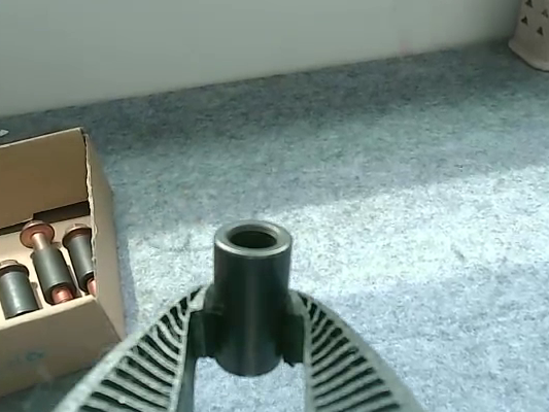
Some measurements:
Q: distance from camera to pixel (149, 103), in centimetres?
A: 44.2 centimetres.
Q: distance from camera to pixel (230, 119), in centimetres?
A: 41.1 centimetres.
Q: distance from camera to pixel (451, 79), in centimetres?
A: 43.2 centimetres.
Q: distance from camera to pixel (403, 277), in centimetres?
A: 27.2 centimetres.
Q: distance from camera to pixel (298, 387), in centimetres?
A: 22.9 centimetres.
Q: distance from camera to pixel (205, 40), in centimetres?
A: 43.2 centimetres.
